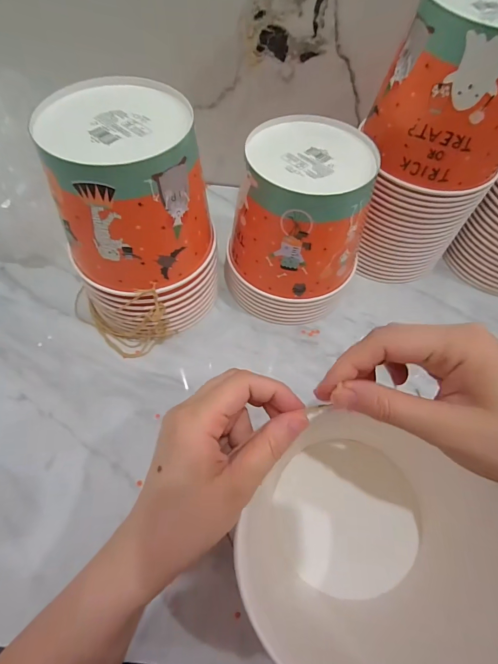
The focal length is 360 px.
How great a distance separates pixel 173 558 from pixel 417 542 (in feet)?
0.743

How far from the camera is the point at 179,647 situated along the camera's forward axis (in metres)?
0.294

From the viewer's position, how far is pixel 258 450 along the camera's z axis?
0.212 metres

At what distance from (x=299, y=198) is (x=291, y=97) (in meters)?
0.242

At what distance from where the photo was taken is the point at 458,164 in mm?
359

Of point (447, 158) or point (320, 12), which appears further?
point (320, 12)

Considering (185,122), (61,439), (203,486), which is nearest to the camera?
(203,486)

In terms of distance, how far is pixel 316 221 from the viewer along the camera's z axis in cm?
33.8

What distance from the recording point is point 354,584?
30.6cm

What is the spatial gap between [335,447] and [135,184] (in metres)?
0.291

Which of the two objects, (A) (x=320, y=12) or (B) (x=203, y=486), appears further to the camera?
(A) (x=320, y=12)

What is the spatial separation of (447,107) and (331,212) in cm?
13.6

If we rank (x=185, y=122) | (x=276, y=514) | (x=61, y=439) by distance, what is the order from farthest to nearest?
(x=61, y=439), (x=276, y=514), (x=185, y=122)

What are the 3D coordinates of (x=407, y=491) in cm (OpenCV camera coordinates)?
(14.6, 14.7, 33.1)

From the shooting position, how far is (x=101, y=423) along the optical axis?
0.378 meters

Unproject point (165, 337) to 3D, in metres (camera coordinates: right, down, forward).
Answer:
(-0.102, 0.007, 0.435)

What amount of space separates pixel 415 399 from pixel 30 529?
356 mm

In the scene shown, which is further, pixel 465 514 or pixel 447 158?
pixel 447 158

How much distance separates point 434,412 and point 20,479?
376mm

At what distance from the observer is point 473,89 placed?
0.310m

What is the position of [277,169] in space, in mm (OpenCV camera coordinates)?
(27, -153, 338)

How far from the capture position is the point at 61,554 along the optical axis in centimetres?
32.1

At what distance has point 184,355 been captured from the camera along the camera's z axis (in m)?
0.422
